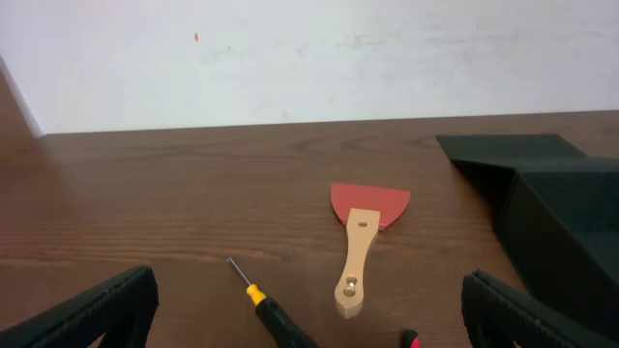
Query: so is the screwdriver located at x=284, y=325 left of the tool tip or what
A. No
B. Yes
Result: B
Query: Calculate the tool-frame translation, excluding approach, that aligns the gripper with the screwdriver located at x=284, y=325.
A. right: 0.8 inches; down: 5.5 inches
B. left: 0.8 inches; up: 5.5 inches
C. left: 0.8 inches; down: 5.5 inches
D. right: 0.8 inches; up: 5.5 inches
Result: C
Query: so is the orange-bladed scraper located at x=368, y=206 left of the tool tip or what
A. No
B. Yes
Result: A
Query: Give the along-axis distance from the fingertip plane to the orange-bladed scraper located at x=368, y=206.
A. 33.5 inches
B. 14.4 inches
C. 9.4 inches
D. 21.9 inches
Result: C
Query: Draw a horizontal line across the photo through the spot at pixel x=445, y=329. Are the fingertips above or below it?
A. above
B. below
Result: A
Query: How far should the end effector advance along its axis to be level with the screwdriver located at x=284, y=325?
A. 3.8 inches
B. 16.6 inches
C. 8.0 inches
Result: A
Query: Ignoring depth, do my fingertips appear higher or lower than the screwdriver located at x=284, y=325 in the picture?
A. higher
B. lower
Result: A
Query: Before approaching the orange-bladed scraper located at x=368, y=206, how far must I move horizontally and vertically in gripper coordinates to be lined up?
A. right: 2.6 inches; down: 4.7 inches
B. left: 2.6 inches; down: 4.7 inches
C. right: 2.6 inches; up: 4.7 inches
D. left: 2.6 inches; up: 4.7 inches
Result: A
